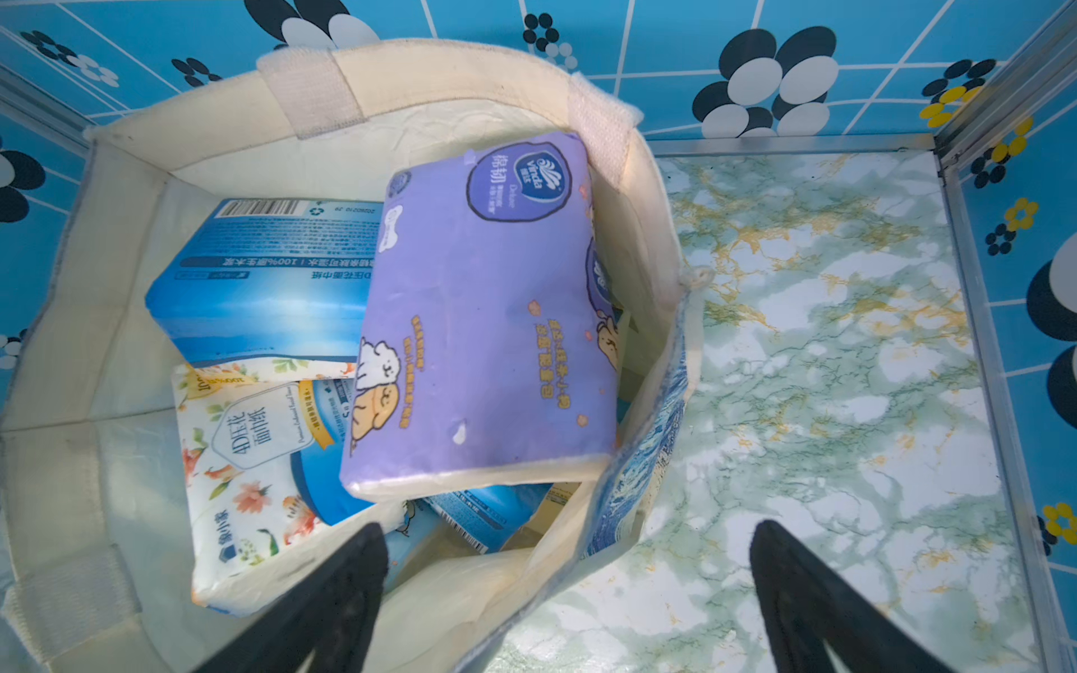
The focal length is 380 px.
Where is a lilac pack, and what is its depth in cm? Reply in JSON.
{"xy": [488, 370], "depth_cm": 12.8}
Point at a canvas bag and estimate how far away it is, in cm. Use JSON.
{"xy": [312, 127], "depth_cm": 20.2}
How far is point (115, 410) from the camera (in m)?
0.200
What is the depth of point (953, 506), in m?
0.345
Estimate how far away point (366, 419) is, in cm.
13.1
